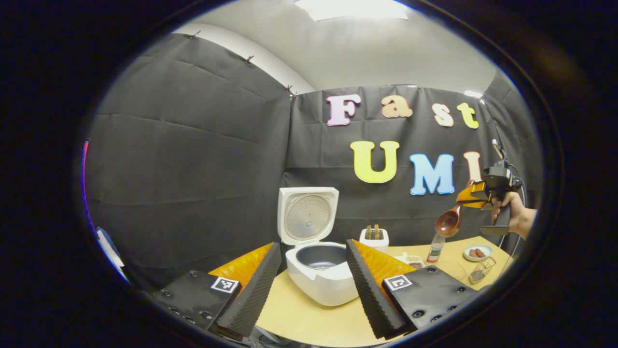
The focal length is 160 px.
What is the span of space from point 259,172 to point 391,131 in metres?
1.041

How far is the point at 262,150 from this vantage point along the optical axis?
1.114 metres

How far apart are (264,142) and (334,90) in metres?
0.889

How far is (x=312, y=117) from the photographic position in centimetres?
129.9

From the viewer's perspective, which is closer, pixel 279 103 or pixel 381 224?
pixel 381 224

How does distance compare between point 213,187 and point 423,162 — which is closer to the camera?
point 213,187

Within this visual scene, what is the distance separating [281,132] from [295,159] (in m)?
0.314

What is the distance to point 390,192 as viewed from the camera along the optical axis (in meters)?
0.949

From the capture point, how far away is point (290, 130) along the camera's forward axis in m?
1.371

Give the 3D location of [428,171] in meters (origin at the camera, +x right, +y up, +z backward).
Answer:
(0.824, 0.038, -0.859)

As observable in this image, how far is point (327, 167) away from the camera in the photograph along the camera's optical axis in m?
1.150

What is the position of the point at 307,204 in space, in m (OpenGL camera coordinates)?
(-0.013, -0.121, -0.586)

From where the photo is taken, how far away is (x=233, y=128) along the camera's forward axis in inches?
34.17

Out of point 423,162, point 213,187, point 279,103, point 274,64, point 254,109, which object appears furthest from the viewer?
point 274,64

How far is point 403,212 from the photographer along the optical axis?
888 mm

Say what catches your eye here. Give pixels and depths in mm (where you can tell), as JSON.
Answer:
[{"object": "white toaster", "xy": [374, 238], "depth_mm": 664}, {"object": "spoon", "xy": [449, 222]}, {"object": "worktop", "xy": [309, 319]}]

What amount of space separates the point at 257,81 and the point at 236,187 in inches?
38.96

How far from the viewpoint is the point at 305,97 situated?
138.7cm
